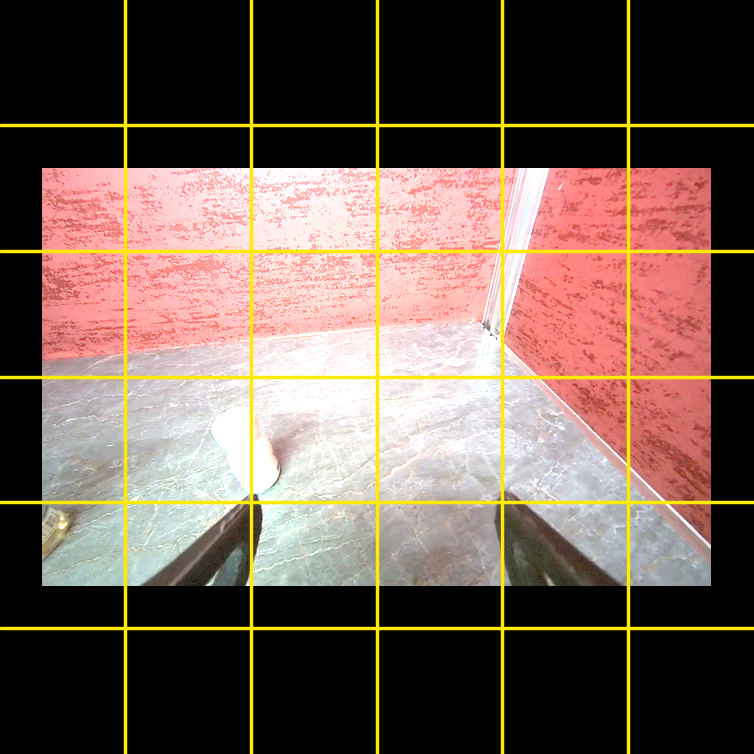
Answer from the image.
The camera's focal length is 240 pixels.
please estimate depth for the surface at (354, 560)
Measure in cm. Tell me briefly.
About 18.1cm.
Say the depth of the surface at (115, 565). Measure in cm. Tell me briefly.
18.3cm, roughly.
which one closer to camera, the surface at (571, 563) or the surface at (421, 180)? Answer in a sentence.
The surface at (571, 563) is the nearer one.
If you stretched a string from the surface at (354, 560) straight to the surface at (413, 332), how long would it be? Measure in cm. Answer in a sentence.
I get 34.2cm.
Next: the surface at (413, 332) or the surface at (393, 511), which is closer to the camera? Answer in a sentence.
It looks like the surface at (393, 511) is nearer.
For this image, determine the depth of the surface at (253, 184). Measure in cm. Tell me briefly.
Depth: 33.7cm.
